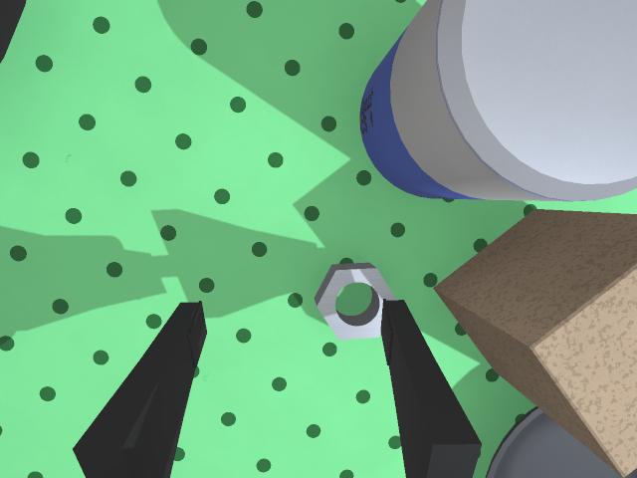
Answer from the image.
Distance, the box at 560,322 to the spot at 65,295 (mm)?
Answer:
203 millimetres
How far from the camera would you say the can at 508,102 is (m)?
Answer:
0.100 metres
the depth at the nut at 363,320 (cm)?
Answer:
20.5 centimetres
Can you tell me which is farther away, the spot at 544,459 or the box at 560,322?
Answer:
the spot at 544,459
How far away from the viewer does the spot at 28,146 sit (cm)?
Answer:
19.5 centimetres
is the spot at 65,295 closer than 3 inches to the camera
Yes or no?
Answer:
no
